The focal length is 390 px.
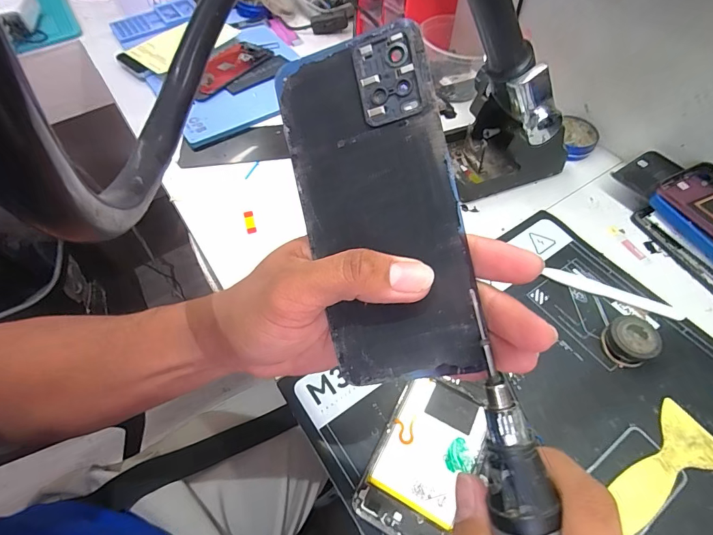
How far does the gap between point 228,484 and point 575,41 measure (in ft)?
2.170

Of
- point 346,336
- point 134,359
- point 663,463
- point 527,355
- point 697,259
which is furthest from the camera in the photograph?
point 697,259

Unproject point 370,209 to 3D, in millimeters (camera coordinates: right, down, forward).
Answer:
(6, -27, 182)

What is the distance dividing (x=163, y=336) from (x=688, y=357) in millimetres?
420

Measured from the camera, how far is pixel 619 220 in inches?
17.16

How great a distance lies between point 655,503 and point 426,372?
0.237 metres

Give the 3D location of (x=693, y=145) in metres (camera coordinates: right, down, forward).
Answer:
(0.362, -0.131, 0.420)

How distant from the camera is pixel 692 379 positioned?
1.084ft

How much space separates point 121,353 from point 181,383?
4.2 cm

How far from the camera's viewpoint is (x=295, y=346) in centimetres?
18.3

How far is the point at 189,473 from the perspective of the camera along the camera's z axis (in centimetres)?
42.8

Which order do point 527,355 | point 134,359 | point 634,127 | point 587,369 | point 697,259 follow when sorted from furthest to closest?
1. point 634,127
2. point 697,259
3. point 587,369
4. point 134,359
5. point 527,355

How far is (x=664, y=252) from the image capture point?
408 millimetres

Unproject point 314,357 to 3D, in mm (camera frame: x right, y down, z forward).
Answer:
(-24, 51, 222)

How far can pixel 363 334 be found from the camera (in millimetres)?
190

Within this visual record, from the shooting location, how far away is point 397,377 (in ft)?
0.612

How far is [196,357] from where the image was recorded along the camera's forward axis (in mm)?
227

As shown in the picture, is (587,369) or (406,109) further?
(587,369)

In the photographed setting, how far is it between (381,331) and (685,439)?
288 millimetres

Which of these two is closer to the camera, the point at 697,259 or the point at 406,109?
the point at 406,109

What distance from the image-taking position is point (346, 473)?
0.296 meters

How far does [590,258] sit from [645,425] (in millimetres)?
163

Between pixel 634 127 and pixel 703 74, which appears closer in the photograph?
pixel 703 74
